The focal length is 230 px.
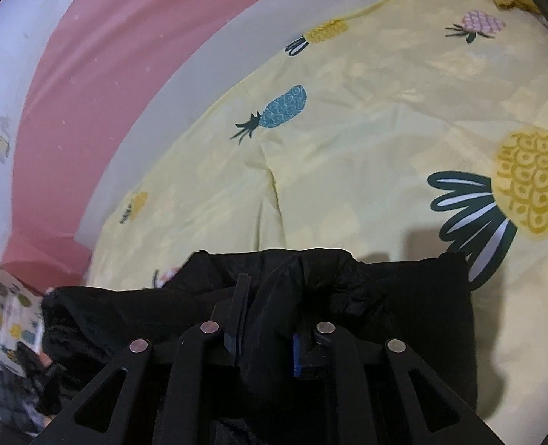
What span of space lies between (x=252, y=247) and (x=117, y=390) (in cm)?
22.9

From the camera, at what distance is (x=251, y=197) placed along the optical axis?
1.030 ft

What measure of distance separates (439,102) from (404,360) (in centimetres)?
26.9

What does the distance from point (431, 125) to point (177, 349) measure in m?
0.270

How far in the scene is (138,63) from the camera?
438 millimetres

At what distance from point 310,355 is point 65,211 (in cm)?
115.6

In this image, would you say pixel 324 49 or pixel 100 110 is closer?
pixel 324 49

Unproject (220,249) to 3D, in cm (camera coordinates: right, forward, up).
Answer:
(-7.2, 30.8, -3.6)

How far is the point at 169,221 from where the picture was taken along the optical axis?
0.455 metres

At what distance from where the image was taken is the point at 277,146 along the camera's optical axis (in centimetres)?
33.5

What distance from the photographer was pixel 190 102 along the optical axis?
1.847ft

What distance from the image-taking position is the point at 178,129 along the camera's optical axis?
61.8cm

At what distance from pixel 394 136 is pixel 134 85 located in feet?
2.134

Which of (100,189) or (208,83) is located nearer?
(208,83)

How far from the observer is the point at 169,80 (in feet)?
1.644

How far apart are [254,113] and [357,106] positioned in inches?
9.42

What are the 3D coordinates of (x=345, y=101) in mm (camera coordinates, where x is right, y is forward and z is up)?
(104, 293, 175)

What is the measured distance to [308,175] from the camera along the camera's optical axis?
10.53 inches

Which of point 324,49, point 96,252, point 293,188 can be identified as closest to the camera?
point 293,188

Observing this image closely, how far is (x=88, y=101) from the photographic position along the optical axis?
0.461 meters

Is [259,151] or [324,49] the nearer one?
[259,151]

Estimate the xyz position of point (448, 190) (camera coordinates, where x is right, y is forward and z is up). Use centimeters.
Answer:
(14.4, 15.2, 2.7)

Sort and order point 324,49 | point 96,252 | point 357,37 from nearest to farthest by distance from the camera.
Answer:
point 357,37 → point 324,49 → point 96,252
